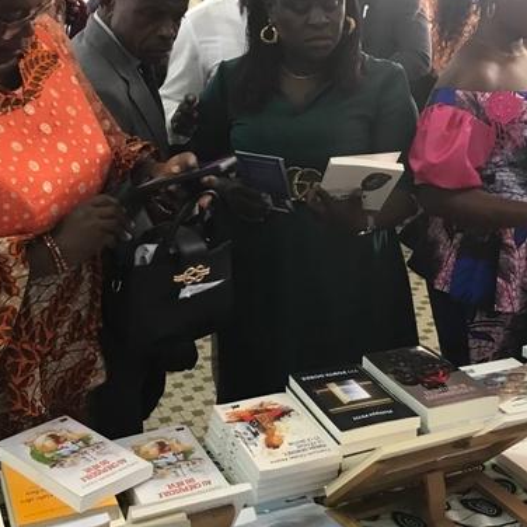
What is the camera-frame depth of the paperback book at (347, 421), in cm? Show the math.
Edges: (294, 375), (354, 462)
True size across the view ≈ 17.2 cm
Size in pixels = sqrt((354 - 294)^2 + (462 - 375)^2) = 106 px
Focal length ≈ 790 px
Distance from the camera = focal length * true size / size in pixels = 790 * 17.2 / 106 = 128.2 cm
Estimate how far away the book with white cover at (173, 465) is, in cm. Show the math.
Edges: (129, 500), (226, 478)
True size across the view ≈ 14.6 cm
Size in pixels = sqrt((226 - 129)^2 + (500 - 478)^2) = 99 px
Distance from the camera = focal length * true size / size in pixels = 790 * 14.6 / 99 = 116.5 cm
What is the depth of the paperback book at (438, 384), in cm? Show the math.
Edges: (363, 357), (497, 413)
True size across the view ≈ 24.3 cm
Size in pixels = sqrt((497 - 363)^2 + (413 - 357)^2) = 145 px
Distance from the camera = focal length * true size / size in pixels = 790 * 24.3 / 145 = 132.4 cm
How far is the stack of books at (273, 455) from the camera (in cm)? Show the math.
Edges: (229, 403), (314, 495)
True size across the view ≈ 19.3 cm
Size in pixels = sqrt((314 - 229)^2 + (495 - 403)^2) = 125 px
Distance from the camera = focal length * true size / size in pixels = 790 * 19.3 / 125 = 122.0 cm
